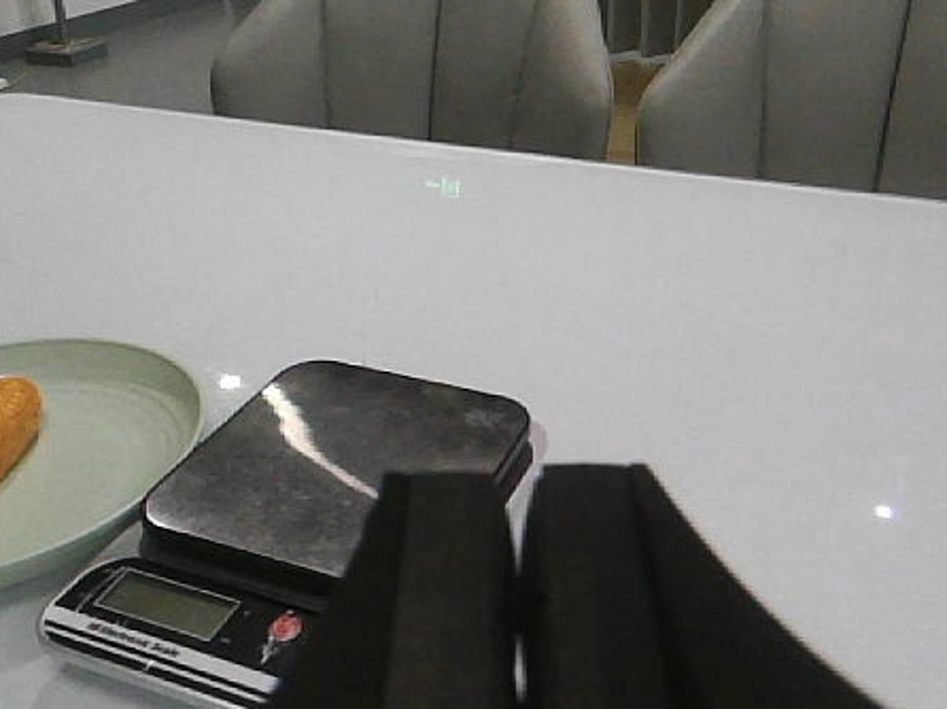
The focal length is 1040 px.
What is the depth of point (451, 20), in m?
1.263
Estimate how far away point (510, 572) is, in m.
0.097
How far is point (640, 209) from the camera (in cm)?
83.1
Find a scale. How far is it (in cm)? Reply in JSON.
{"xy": [198, 608], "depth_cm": 40.5}
